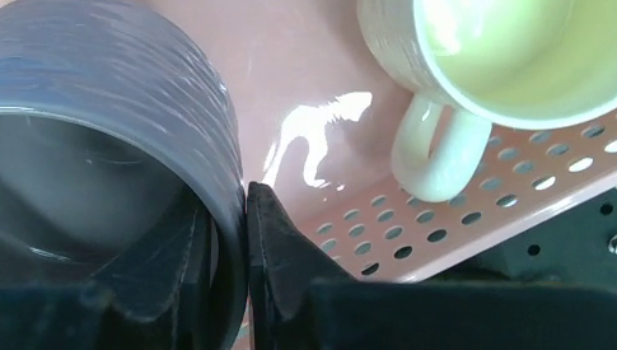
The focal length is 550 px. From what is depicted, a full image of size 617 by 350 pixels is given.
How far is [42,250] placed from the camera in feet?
0.53

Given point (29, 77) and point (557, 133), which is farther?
point (557, 133)

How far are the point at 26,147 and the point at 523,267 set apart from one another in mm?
253

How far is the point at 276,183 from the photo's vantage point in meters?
0.29

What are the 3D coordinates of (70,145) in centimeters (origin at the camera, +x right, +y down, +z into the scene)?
(-7.4, -0.9, 16.3)

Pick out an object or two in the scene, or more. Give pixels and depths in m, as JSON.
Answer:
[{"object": "grey mug", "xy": [79, 78], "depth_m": 0.104}]

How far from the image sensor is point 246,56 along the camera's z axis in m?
0.27

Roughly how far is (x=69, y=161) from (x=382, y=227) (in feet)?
0.47

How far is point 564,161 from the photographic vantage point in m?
0.23

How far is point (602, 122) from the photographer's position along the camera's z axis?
23.6cm

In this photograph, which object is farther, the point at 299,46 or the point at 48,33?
the point at 299,46

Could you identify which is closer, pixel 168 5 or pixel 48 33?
pixel 48 33

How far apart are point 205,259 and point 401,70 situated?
0.515ft

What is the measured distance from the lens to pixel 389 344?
0.110ft

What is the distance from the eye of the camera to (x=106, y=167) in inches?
6.63

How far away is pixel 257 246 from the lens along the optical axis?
9.7 cm

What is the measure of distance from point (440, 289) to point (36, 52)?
0.338 ft

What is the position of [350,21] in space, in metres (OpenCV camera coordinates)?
(0.019, -0.074, 0.264)
